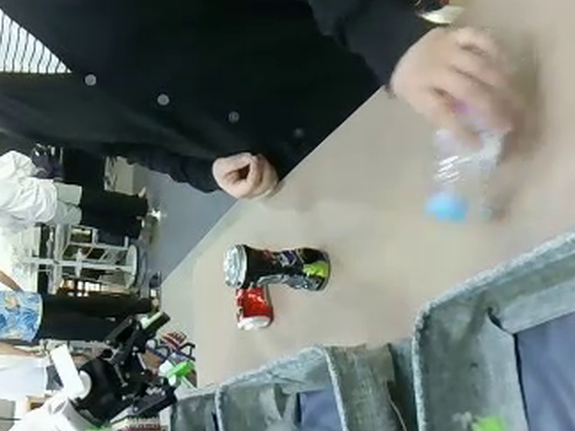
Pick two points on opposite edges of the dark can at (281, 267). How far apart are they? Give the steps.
True span ≈ 13.9 cm
Edge pixels: (224, 266), (329, 269)
Span in the image = √((329 − 224)² + (269 − 266)²) = 105 px
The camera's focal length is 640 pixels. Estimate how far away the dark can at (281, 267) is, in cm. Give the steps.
Distance = focal length × true span ÷ span in the image = 640 × 13.9 ÷ 105 = 84.7 cm
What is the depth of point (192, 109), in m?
0.885
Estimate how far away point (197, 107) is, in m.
0.883
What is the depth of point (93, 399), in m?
0.837
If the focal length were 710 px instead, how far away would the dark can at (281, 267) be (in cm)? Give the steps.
Distance = focal length × true span ÷ span in the image = 710 × 13.9 ÷ 105 = 94.0 cm
